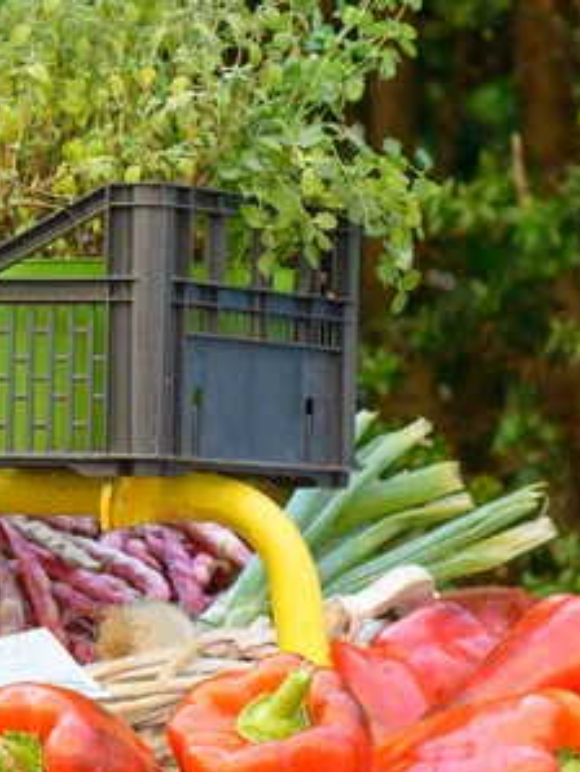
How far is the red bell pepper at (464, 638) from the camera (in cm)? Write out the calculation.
Edges: (428, 700), (535, 598)
Real size ~ 18.0 cm
Apparent size = sqrt((535 - 428)**2 + (700 - 598)**2) = 148 px
Focal length ~ 2600 px
Depth = focal length * real size / apparent size = 2600 * 18.0 / 148 = 316.2 cm
